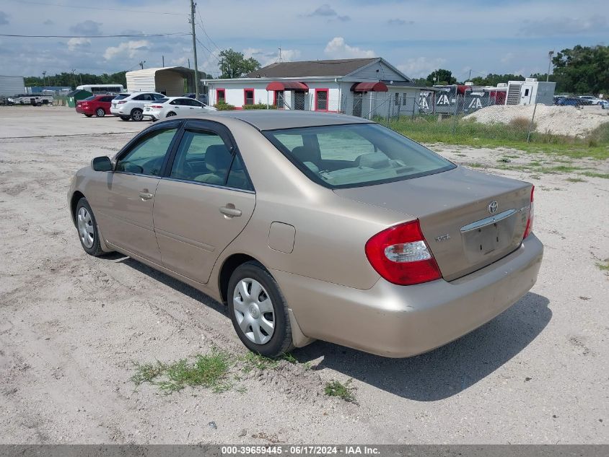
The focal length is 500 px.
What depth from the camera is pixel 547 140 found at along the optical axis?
19.4 m

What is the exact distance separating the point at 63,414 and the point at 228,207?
1.63m

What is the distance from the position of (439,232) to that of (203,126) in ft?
7.00

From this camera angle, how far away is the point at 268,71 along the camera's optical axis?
42997 mm

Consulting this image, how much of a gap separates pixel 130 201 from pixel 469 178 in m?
2.96

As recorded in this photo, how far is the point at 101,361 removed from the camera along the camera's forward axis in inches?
138

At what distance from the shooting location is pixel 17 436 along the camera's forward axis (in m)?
2.74

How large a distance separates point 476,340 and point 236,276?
6.19ft

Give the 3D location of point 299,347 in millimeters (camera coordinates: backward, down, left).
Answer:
(-3514, 844, 33)

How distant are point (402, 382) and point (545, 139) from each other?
1901cm

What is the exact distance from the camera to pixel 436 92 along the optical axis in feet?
150

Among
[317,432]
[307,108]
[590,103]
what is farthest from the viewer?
[590,103]

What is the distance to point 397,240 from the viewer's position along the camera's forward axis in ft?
8.79

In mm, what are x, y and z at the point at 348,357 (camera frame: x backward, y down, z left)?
(-3531, 921, -311)

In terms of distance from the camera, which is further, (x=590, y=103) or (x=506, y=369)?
(x=590, y=103)

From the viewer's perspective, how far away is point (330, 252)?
2828mm

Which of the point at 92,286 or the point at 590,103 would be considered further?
the point at 590,103

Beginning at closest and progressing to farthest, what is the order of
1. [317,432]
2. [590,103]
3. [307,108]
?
[317,432]
[307,108]
[590,103]

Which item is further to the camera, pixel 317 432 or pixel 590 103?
pixel 590 103

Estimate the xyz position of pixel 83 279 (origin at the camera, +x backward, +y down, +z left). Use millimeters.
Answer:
(-4987, 516, 2227)

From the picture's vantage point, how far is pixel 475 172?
3896 mm

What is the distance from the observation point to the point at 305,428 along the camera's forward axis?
2.79 m

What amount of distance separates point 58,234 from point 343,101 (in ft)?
101
